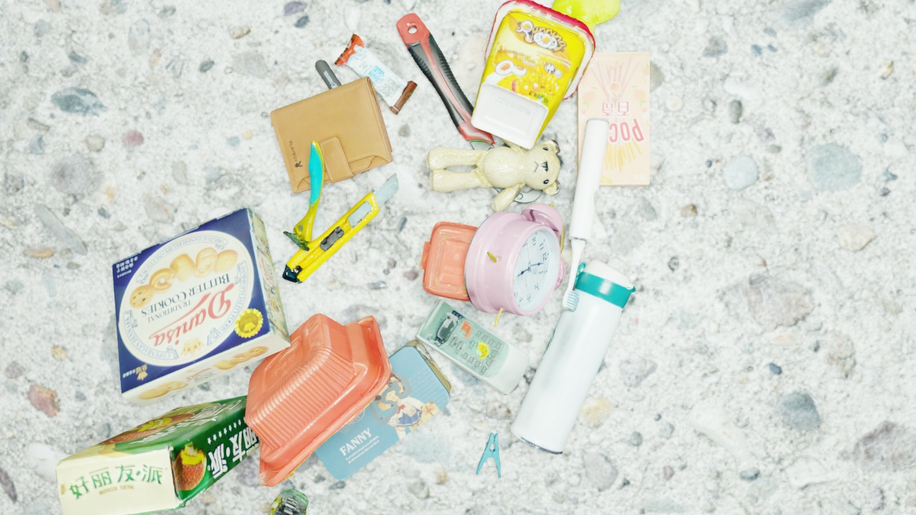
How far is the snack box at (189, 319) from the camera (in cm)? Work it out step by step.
Opposite edges: (118, 338), (275, 277)
Real span ~ 19.4 cm
Span in pixels = sqrt((275 - 118)**2 + (338 - 277)**2) = 168 px
Focal length ~ 660 px
Depth = focal length * real span / span in pixels = 660 * 19.4 / 168 = 76.2 cm
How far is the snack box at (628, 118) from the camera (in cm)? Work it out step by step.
Opposite edges: (613, 52), (613, 185)
Real span ~ 15.8 cm
Span in pixels = 185 - 52 = 133 px
Depth = focal length * real span / span in pixels = 660 * 15.8 / 133 = 78.4 cm
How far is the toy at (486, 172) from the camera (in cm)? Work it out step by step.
Opposite edges: (429, 177), (560, 168)
Real span ~ 15.0 cm
Span in pixels = sqrt((560 - 429)**2 + (177 - 168)**2) = 131 px
Depth = focal length * real span / span in pixels = 660 * 15.0 / 131 = 75.6 cm
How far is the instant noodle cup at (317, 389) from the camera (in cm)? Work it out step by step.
Opposite edges: (372, 317), (262, 485)
Real span ~ 22.3 cm
Span in pixels = sqrt((372 - 262)**2 + (485 - 317)**2) = 201 px
Depth = focal length * real span / span in pixels = 660 * 22.3 / 201 = 73.2 cm
